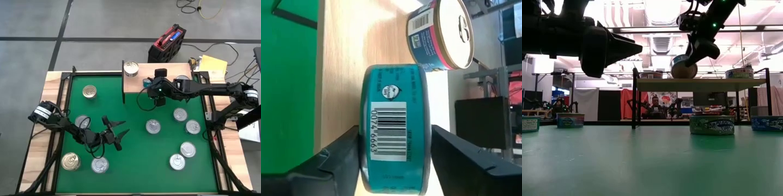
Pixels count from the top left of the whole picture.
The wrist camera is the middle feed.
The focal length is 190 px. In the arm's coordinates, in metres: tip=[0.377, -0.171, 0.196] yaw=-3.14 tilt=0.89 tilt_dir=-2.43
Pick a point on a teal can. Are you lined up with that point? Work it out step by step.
Teal can: at (394, 133)
Spot straight below the gripper: (287, 134)
Gap right in the image ≈ -0.016 m (measured parallel to the ground, though from here the point appears right of the landing spot)
Gap up in the image ≈ 0.001 m
Image right, in the arm's axes = (cos(yaw), sin(yaw)) = (cos(-3.14), sin(-3.14)) = (-1.000, -0.002)
Image up, in the arm's axes = (-sin(yaw), cos(yaw)) = (0.002, -1.000)
Move = gap right × image right + gap up × image up = -0.016 × (-1.000, -0.002) + 0.001 × (0.002, -1.000) = (0.016, -0.001) m
New position = tip + move = (0.377, -0.171) + (0.016, -0.001) = (0.393, -0.172) m
Length of the move = √(0.016² + (-0.001)²) = 0.016 m
Lined up (within 0.02 m)? 0.016 < 0.02, so yes
